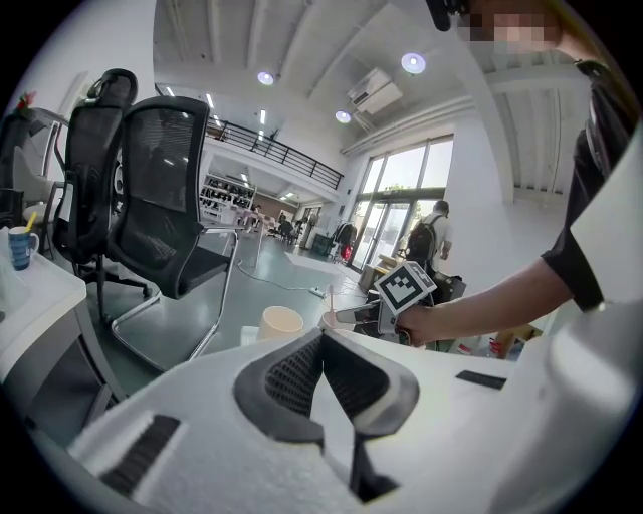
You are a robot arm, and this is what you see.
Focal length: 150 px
Q: please estimate depth for the surface at (360, 369)
I need it in m. Leave out the unit.
A: 0.07
Q: please estimate depth for the surface at (290, 236)
I need it in m. Leave out the unit.
A: 5.06
Q: please estimate depth for the surface at (309, 225)
I need it in m. Leave out the unit.
A: 5.93
Q: please estimate depth for the surface at (287, 267)
I need it in m. Leave out the unit.
A: 2.65
Q: please estimate depth for the surface at (419, 190)
I need it in m. Leave out the unit.
A: 3.27
Q: please estimate depth for the surface at (328, 188)
I need it in m. Leave out the unit.
A: 5.87
